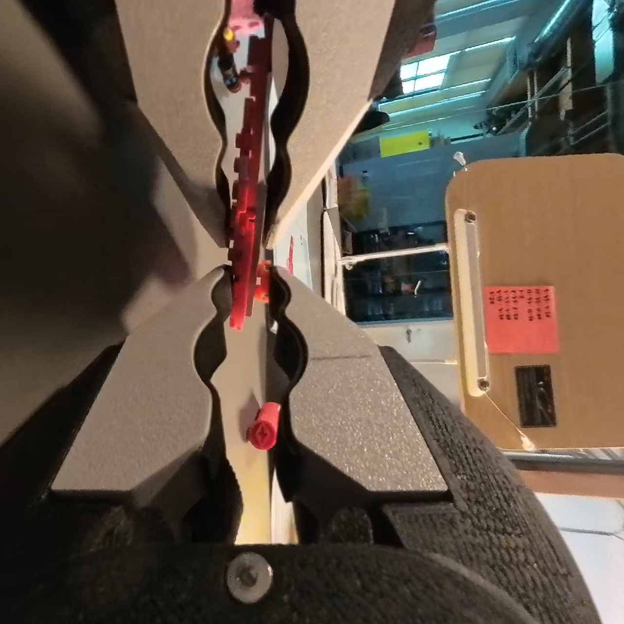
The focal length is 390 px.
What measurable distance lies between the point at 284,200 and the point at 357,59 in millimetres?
44

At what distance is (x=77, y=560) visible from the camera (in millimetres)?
48

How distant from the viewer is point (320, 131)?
114mm

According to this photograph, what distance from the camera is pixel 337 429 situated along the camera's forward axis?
0.076 meters

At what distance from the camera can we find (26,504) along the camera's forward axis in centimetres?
5.6

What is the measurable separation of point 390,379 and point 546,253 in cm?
49.7

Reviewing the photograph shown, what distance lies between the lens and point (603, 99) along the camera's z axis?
4443 mm

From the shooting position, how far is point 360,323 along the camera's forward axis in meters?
4.386

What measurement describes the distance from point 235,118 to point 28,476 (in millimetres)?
202

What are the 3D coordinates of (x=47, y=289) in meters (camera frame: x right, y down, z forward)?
(-0.063, -0.005, 0.083)

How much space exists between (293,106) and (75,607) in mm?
118

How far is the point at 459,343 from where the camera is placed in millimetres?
486

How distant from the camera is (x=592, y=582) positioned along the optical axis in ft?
15.617

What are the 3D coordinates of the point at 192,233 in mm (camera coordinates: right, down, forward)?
(-50, -33, 155)

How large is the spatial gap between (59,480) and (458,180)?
527mm

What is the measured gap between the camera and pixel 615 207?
52.2 centimetres

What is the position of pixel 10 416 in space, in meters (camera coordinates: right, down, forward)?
(-0.063, 0.022, 0.073)

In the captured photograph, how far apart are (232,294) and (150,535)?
0.086m
